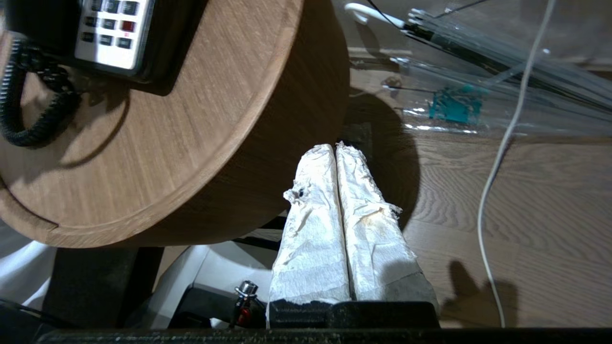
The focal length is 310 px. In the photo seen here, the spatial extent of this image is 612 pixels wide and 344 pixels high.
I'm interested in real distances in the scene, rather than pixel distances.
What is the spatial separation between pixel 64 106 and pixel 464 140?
0.732 m

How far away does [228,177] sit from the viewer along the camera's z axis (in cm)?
22.5

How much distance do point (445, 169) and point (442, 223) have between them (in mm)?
126

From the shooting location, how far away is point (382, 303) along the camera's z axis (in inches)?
2.60

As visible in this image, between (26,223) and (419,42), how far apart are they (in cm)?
65.6

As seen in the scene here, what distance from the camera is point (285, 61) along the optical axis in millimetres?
212

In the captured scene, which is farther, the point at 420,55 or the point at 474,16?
the point at 420,55

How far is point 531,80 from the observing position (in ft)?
1.858

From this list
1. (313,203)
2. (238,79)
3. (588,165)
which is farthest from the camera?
(588,165)

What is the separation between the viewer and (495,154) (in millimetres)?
687

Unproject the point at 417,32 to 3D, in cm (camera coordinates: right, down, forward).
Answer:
(21.1, -27.2, 59.1)

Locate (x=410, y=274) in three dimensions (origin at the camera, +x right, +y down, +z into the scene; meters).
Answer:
(0.025, 0.025, 0.076)

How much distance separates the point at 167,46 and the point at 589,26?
670 millimetres

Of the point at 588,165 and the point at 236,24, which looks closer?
the point at 236,24

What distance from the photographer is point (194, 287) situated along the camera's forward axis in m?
0.582

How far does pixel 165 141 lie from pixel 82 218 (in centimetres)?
10.2

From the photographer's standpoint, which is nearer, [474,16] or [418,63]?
[474,16]

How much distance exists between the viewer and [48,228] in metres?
0.268

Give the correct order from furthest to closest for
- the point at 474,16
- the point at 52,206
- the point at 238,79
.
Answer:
the point at 474,16, the point at 52,206, the point at 238,79

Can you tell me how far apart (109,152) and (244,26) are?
15.7 centimetres

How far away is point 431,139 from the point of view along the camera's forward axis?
2.441 feet

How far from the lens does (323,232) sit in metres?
0.083

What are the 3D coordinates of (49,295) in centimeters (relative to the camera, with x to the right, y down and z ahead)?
(-52.7, 25.0, 62.2)
